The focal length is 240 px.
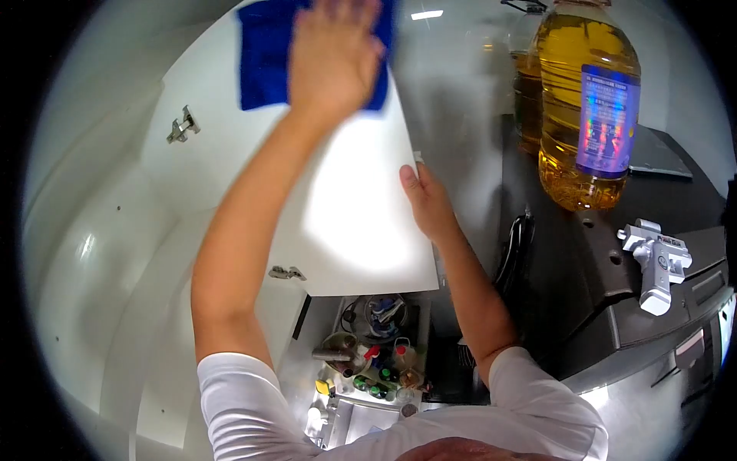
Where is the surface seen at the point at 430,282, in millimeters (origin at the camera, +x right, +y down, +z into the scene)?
(110, 119, 543)

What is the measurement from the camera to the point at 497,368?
290mm

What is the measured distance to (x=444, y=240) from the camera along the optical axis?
36.1cm

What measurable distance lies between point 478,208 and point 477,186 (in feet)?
0.33

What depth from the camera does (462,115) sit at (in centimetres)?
59.1

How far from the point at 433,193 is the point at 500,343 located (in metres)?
0.29

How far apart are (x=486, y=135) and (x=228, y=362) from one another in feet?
2.54

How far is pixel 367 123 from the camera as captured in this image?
0.978 ft

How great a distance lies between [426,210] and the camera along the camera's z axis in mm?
350

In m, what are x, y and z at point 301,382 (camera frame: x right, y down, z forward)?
(-0.447, 0.811, 1.036)

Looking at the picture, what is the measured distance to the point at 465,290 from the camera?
367 mm

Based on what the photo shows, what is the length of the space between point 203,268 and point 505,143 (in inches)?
30.94

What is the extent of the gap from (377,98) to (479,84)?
0.44m

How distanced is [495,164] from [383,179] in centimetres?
51.4

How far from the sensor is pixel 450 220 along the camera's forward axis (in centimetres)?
36.2

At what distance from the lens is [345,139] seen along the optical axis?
0.32 metres

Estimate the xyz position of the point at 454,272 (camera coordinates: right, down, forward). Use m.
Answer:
(0.116, 0.066, 0.374)

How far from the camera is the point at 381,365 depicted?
112.4 cm
